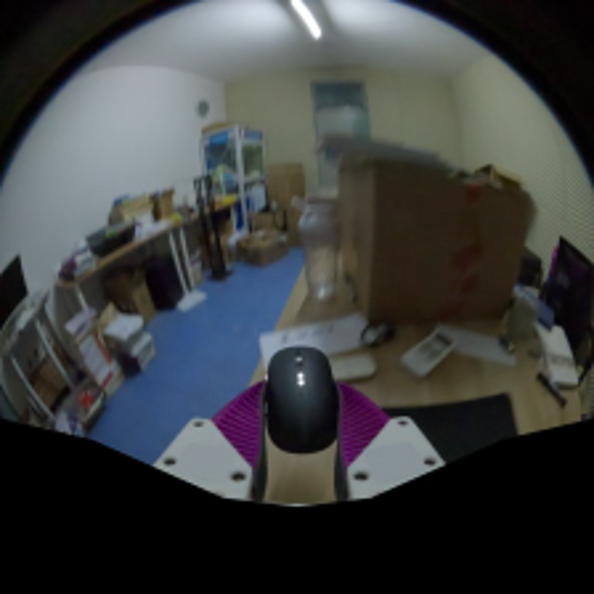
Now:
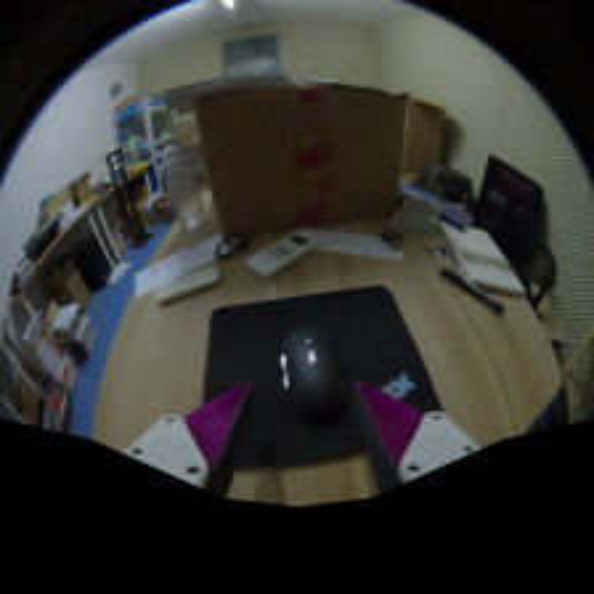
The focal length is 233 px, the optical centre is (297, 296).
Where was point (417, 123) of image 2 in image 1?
[500, 198]
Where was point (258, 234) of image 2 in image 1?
[399, 324]
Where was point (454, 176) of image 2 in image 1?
[529, 257]
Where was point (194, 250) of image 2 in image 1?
[332, 327]
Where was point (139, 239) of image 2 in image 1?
[216, 273]
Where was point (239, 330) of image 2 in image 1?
hidden
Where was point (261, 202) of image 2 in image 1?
[413, 294]
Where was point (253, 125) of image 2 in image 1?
[425, 214]
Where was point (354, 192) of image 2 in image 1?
[485, 294]
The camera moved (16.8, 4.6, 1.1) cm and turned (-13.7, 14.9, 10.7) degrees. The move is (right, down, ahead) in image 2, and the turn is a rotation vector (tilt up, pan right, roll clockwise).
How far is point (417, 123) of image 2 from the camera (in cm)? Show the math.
Same point in image 1: (500, 198)
Lens distortion: too large to triangulate
Depth ≈ 137.6 cm
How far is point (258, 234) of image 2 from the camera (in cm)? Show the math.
Same point in image 1: (399, 324)
Lens distortion: too large to triangulate
Depth ≈ 47.2 cm
